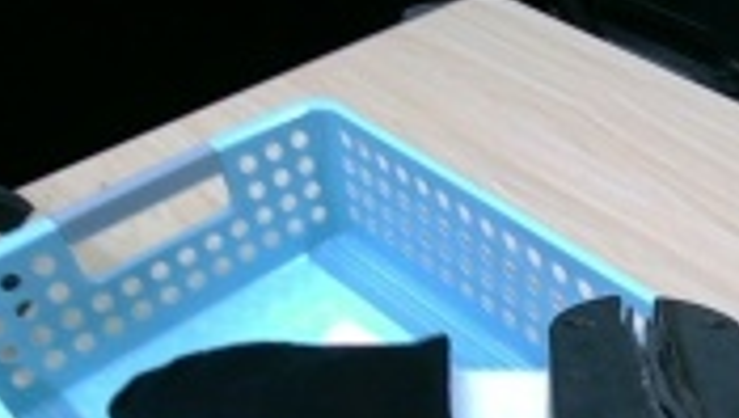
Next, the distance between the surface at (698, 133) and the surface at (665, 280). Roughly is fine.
roughly 15 cm
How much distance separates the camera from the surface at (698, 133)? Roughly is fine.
roughly 58 cm
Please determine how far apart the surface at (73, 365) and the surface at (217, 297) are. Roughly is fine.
roughly 8 cm
